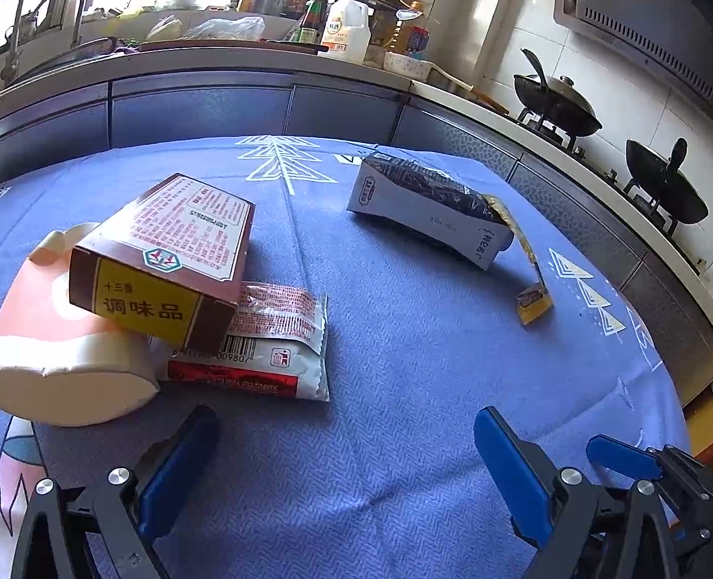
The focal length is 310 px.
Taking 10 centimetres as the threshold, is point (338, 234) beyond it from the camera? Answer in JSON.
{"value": true}
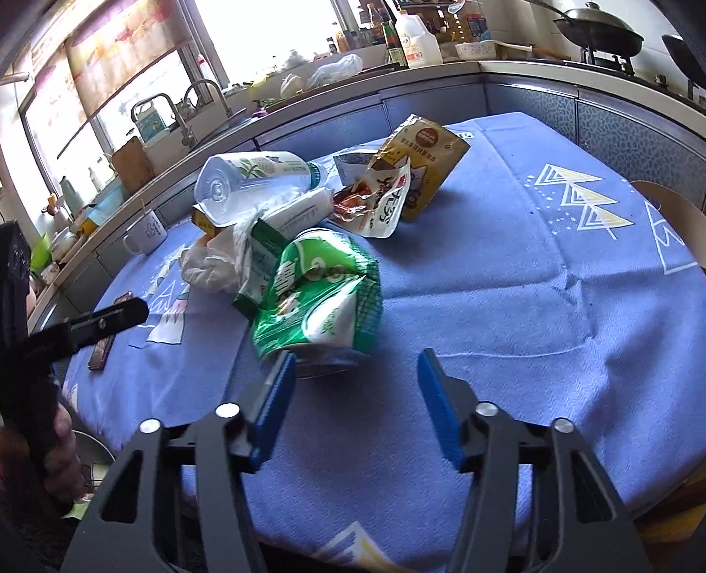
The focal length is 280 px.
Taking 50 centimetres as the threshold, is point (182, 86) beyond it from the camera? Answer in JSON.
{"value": true}
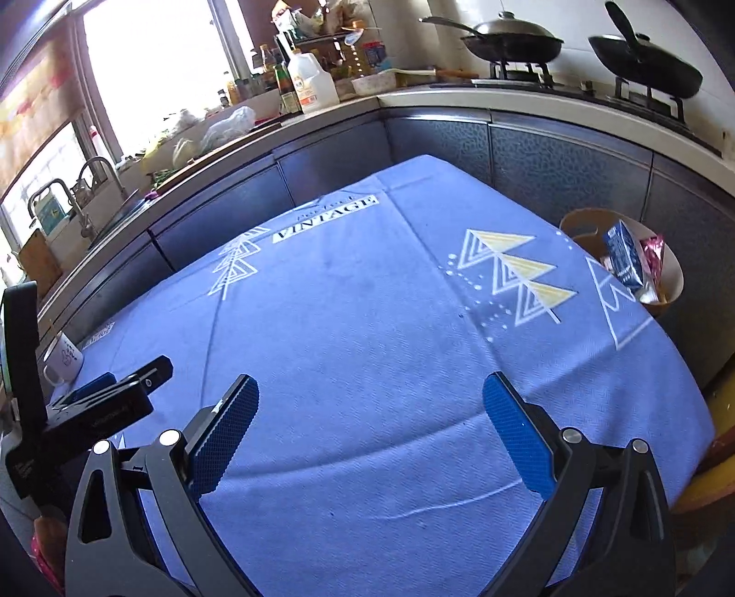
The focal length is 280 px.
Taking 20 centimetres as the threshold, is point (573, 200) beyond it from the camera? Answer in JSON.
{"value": true}
